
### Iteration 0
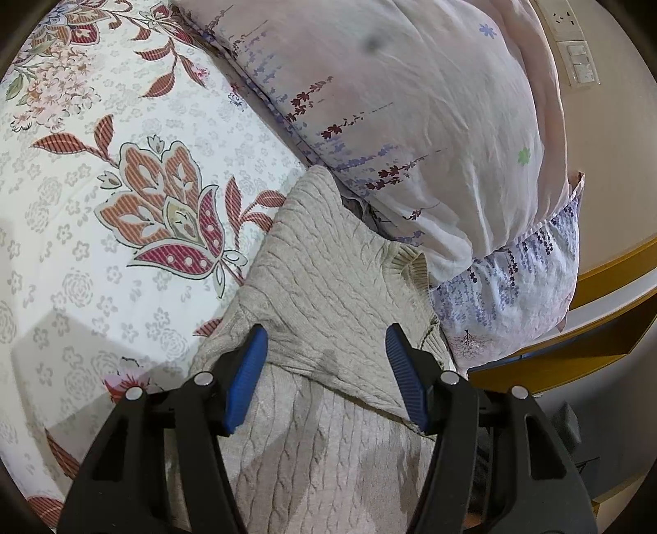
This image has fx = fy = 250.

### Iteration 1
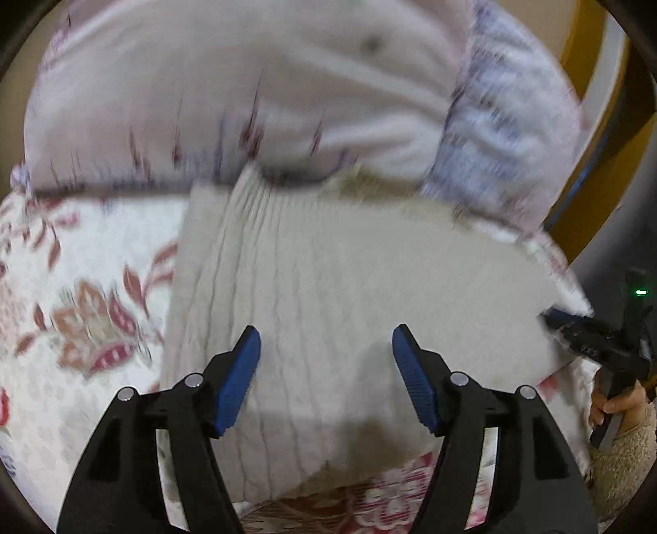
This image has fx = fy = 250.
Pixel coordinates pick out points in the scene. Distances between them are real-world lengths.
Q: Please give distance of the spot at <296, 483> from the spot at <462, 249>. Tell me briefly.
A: Looks like 10.7 inches.
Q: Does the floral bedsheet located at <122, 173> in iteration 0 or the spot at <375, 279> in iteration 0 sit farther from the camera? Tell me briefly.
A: The spot at <375, 279> in iteration 0.
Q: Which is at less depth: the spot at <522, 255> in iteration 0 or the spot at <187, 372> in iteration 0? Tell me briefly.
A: The spot at <187, 372> in iteration 0 is nearer the lens.
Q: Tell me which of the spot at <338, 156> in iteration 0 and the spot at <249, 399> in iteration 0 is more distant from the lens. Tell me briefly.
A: It would be the spot at <338, 156> in iteration 0.
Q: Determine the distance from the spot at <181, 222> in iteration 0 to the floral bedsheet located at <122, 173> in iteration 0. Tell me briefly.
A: Around 1.7 inches, point to point.
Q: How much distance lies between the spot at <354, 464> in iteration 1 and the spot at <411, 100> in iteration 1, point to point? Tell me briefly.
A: About 12.1 inches, straight-line.
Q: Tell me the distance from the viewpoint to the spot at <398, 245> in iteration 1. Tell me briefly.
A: 8.9 inches.
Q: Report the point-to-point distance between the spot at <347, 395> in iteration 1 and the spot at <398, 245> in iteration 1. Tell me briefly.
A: About 5.8 inches apart.
